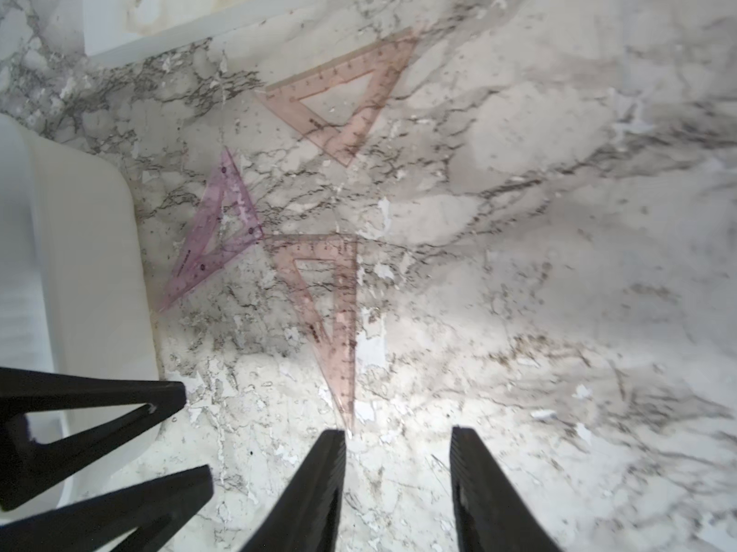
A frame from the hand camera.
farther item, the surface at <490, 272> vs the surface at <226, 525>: The surface at <226, 525>
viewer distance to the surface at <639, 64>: 5.4 in
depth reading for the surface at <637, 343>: 5.6 in
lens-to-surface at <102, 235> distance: 8.9 in
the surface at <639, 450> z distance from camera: 5.6 in
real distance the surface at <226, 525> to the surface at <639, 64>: 14.5 in
